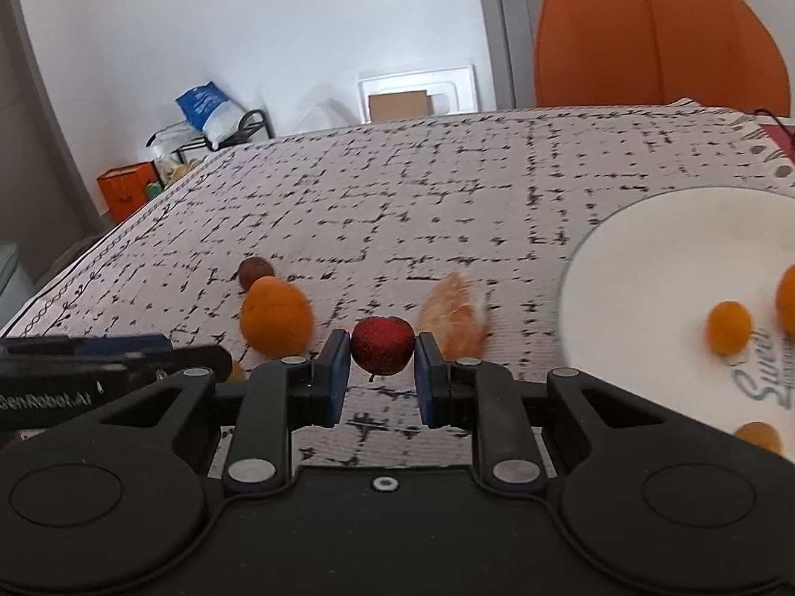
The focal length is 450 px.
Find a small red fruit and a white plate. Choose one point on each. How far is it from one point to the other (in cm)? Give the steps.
Small red fruit: pixel (382, 343), depth: about 12.2 cm
White plate: pixel (644, 246), depth: about 20.5 cm
Gap in the image plane: about 13.6 cm
Depth gap = 20.5 - 12.2 = 8.3 cm
Total distance = sqrt(gap in the image plane^2 + depth gap^2) = sqrt(13.6^2 + 8.3^2) = 15.9 cm
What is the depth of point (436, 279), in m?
0.263
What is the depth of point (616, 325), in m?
0.177
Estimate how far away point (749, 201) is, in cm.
19.4
